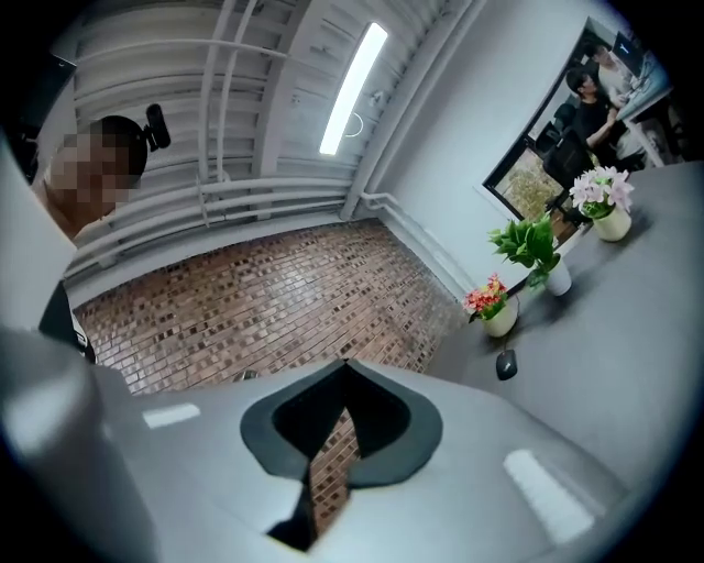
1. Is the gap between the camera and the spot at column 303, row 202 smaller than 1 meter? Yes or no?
No
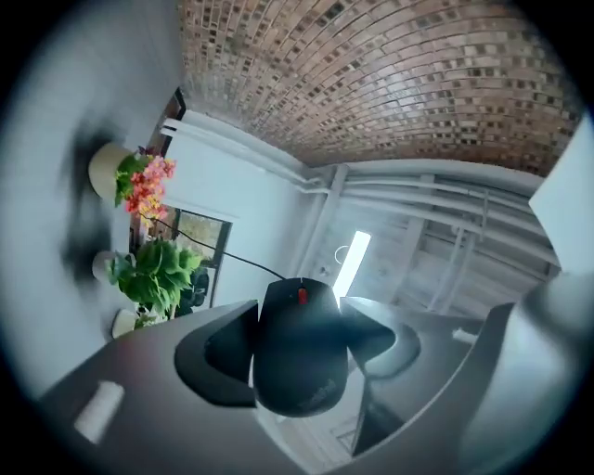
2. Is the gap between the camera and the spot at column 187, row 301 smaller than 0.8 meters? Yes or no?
No
